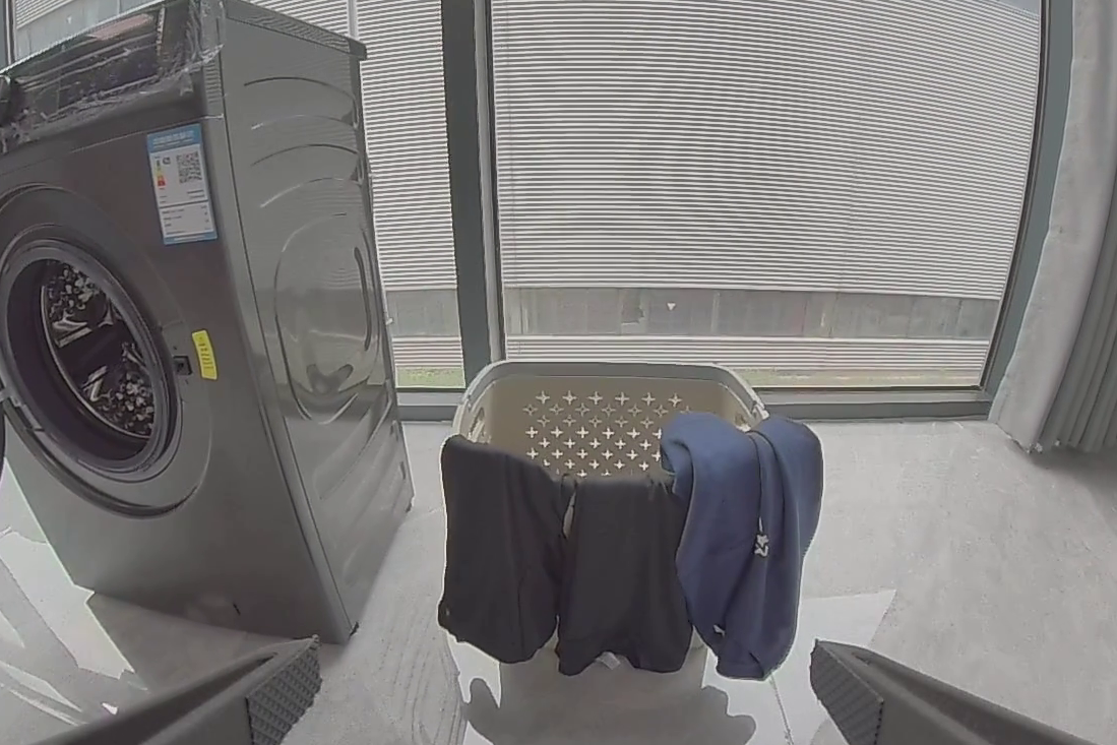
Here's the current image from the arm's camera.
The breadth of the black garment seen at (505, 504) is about thirteen centimetres.
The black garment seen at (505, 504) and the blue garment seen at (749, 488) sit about twenty-six centimetres from each other.
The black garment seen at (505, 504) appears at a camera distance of fifty-five centimetres.
